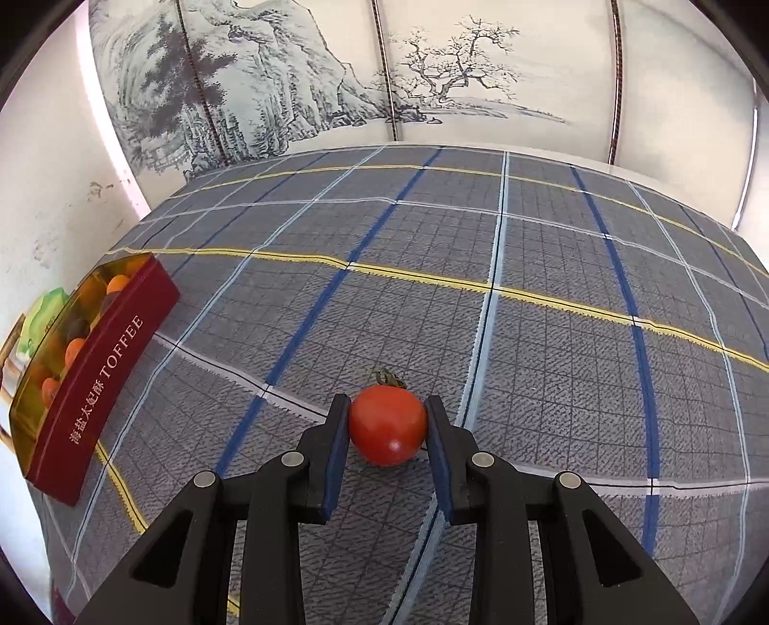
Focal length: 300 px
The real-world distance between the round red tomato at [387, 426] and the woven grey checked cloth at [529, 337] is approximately 9.9cm.
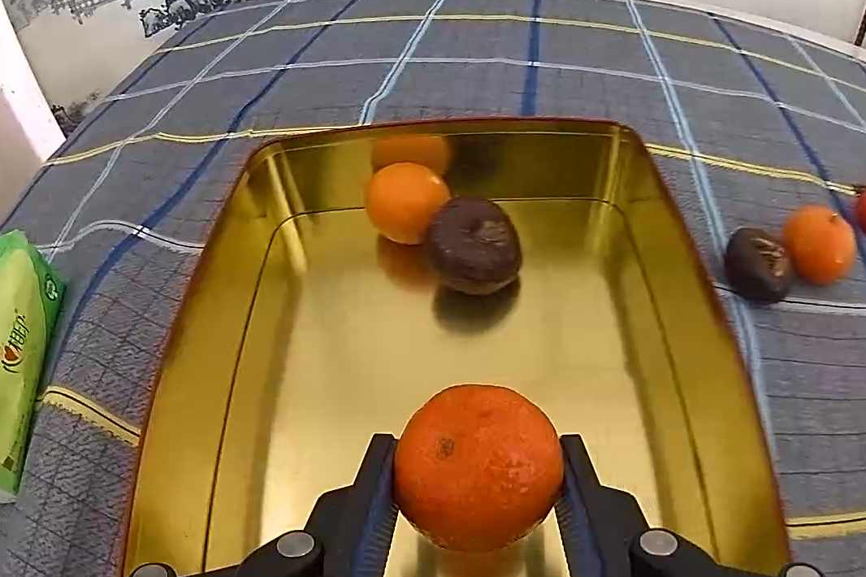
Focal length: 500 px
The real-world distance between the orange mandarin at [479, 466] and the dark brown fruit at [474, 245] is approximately 11.5cm.
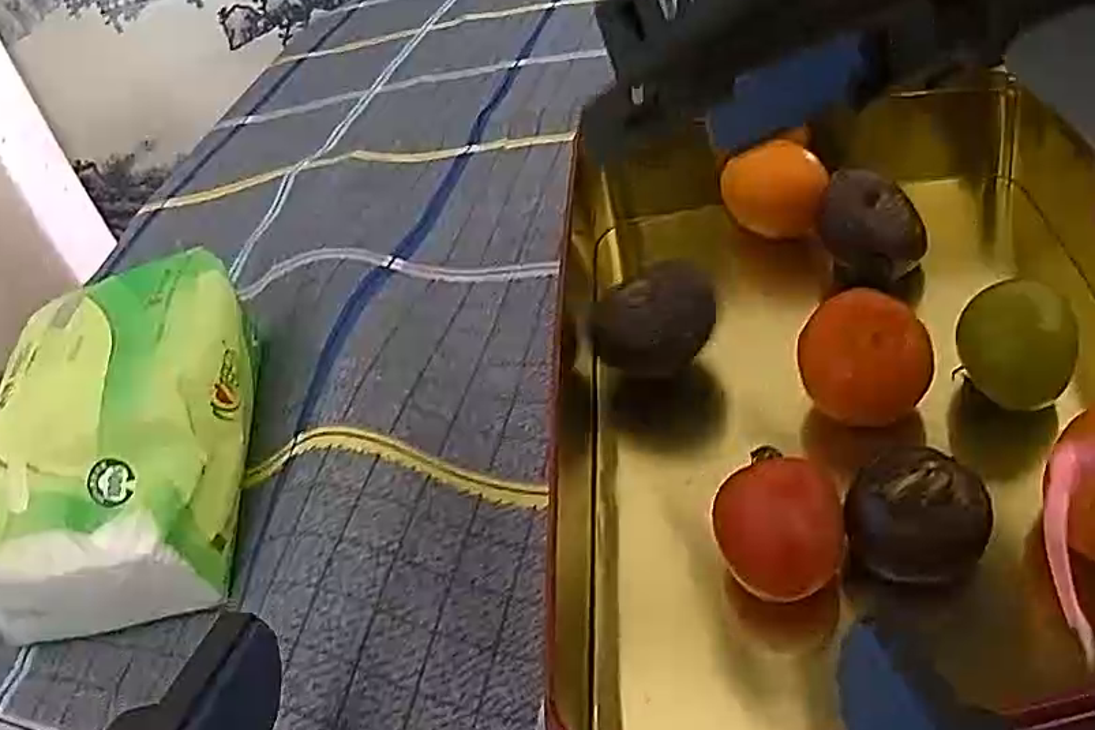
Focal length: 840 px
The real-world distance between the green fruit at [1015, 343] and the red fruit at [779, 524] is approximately 8.8cm.
